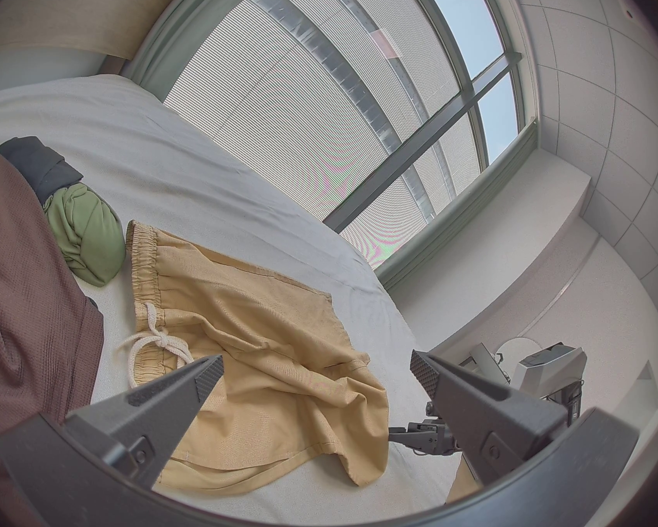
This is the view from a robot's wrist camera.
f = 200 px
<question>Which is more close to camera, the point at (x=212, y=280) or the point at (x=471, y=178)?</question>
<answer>the point at (x=212, y=280)</answer>
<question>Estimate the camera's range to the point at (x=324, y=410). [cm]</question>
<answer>about 26.0 cm</answer>
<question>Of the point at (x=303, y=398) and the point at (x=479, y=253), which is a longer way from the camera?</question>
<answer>the point at (x=479, y=253)</answer>
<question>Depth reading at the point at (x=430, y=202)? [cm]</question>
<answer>about 173.7 cm</answer>
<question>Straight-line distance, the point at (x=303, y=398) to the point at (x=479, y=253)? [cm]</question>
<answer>about 216.3 cm</answer>
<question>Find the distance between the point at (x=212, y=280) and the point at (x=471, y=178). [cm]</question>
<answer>about 241.9 cm</answer>
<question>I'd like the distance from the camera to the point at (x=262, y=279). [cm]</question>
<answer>about 37.7 cm</answer>
